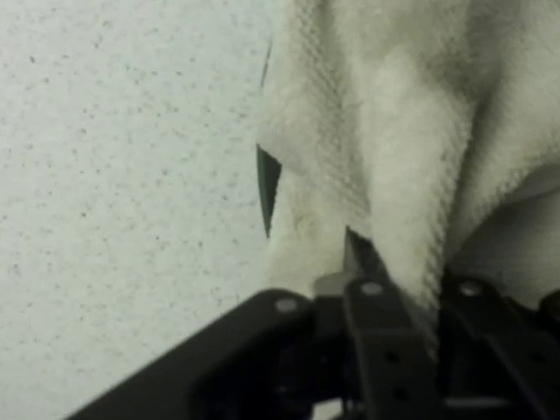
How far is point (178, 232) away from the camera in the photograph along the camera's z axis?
0.254 m

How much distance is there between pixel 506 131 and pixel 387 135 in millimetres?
31

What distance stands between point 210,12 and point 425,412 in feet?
0.553

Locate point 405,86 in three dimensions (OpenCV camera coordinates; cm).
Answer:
(3.1, -3.1, 15.0)

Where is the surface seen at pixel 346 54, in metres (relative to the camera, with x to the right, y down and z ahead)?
(0.018, -0.042, 0.162)

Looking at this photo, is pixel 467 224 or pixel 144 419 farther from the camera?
pixel 467 224

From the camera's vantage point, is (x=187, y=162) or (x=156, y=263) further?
(x=156, y=263)

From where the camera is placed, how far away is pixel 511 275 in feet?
0.568

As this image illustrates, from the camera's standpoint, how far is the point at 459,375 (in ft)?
0.398

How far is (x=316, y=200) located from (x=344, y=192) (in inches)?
0.69

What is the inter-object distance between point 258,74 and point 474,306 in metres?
0.126

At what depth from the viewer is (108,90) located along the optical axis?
0.241m

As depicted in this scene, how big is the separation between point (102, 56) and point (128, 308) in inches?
4.45

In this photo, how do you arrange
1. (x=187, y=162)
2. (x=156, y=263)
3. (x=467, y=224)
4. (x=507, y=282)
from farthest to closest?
(x=156, y=263), (x=187, y=162), (x=507, y=282), (x=467, y=224)

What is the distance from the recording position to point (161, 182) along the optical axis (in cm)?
24.8

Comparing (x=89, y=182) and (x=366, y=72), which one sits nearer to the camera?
(x=366, y=72)

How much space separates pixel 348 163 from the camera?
0.161 metres

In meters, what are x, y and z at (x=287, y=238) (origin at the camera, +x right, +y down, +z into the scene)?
(0.002, 0.008, 0.183)

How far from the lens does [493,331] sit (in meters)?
0.108

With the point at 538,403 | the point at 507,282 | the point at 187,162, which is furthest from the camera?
the point at 187,162

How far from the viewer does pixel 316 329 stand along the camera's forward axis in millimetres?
123

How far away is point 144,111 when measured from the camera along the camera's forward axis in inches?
9.42

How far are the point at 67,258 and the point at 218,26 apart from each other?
13.2 centimetres
